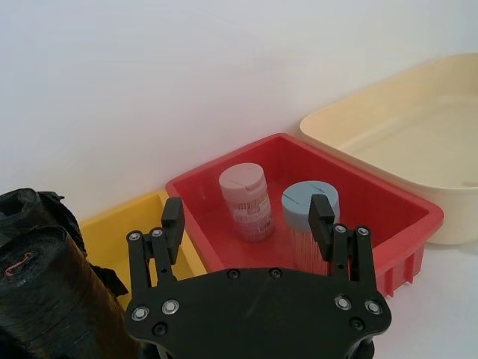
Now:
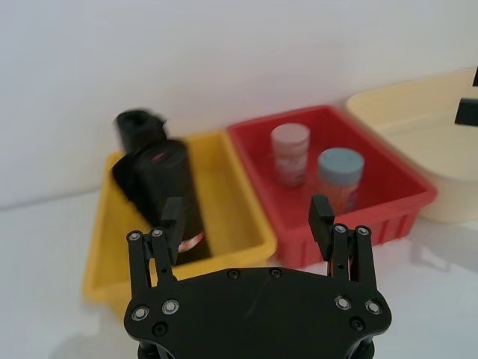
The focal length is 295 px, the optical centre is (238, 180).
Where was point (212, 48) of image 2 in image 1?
[122, 93]
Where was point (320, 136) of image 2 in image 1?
[278, 172]
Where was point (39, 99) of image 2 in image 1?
out of view
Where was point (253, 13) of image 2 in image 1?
[164, 43]
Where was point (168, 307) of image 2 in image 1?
on the gripper
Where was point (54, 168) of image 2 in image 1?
out of view
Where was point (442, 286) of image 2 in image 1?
out of view
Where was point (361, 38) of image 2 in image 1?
[298, 54]
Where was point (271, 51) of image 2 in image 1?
[197, 84]
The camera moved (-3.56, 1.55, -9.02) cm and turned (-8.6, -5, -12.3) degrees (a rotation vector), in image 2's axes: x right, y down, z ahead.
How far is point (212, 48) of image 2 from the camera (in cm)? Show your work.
In image 1: (122, 93)
Lens distortion: small
Without the rotation = (122, 93) rotated by (8.6, 5, 12.3) degrees = (171, 24)
Disparity in x = 171 − 212 = -41 px
Pixels from centre = 171 − 238 = -67 px
Depth = (focal length × move right − pixels from centre × move ahead) ÷ disparity = (295 × (-3.56) − (-67) × (-9.02)) ÷ (-41) = (-1050.2 − 604.34) ÷ (-41) = -1654.54 ÷ (-41) = 40.4 cm
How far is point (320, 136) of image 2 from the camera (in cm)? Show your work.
In image 1: (278, 172)
Lens distortion: small
Without the rotation = (278, 172) rotated by (8.6, 5, 12.3) degrees = (311, 139)
Disparity in x = 311 − 320 = -9 px, too small to triangulate
Depth by eye ≈ 51.9 cm
